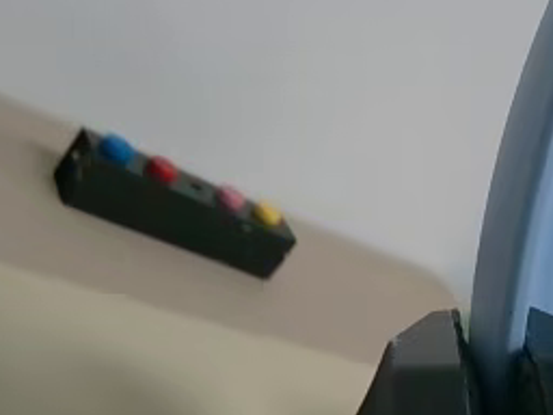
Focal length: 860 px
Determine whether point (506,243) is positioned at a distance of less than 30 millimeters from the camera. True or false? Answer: False.
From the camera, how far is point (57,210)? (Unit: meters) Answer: Around 0.527 meters.
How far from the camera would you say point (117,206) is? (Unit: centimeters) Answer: Around 56.5 centimeters.
